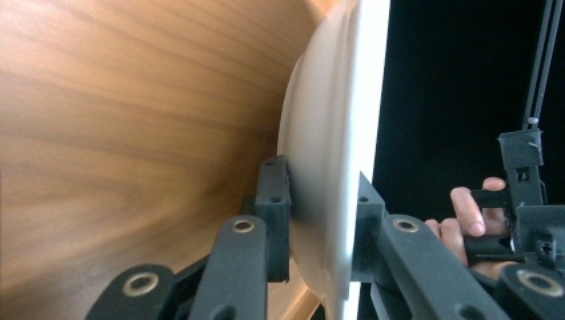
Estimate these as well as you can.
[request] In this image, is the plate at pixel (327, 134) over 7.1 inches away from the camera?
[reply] No.
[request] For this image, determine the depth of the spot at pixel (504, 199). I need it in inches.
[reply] 10.1
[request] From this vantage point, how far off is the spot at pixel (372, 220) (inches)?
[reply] 3.0
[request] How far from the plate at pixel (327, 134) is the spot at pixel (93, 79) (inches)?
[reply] 2.5
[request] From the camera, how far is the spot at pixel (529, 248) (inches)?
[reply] 7.4
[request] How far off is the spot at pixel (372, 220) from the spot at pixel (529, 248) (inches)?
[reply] 7.2
